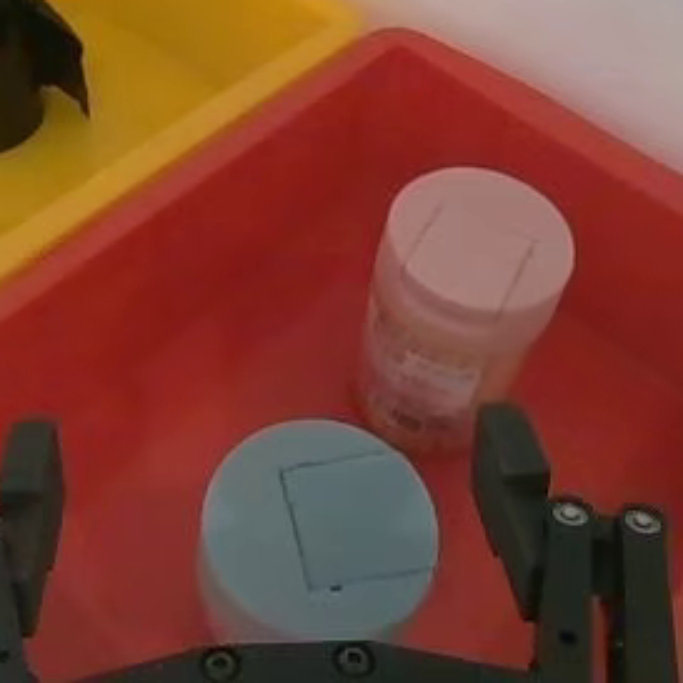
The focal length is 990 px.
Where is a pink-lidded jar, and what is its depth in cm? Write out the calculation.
Position in the image: (476, 248)
Edge pixels: (371, 289), (540, 335)
Span in pixels = √((540 - 371)² + (335 - 289)²) = 175 px
Actual span ≈ 4.6 cm
Depth = focal length × actual span / span in pixels = 990 × 4.6 / 175 = 26.0 cm
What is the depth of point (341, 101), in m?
0.324
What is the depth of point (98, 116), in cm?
39.9
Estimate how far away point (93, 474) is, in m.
0.295
